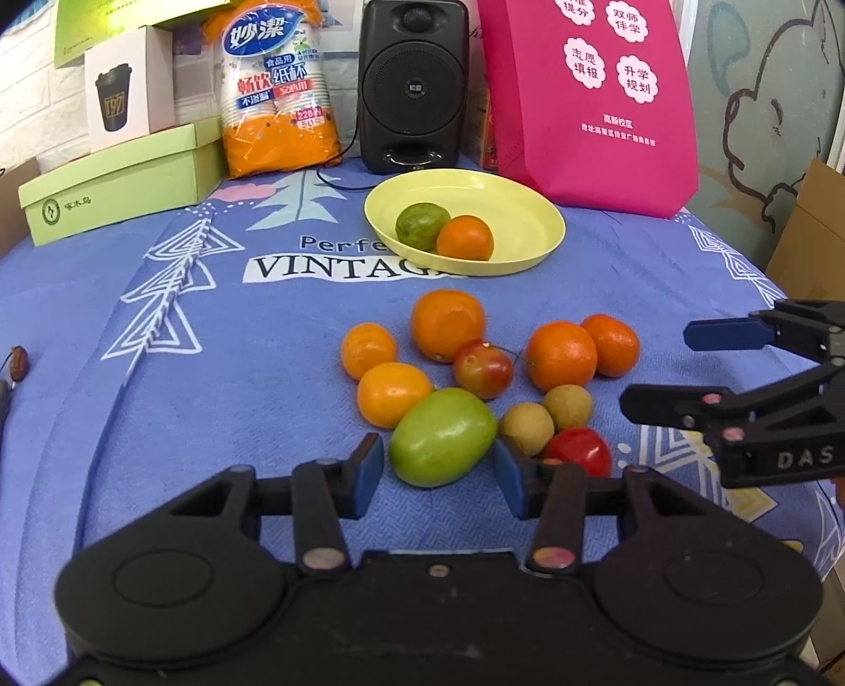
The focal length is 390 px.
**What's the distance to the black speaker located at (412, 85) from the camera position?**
~375 mm.

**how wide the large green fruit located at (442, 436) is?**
~46 mm.

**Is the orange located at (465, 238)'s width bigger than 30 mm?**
Yes.

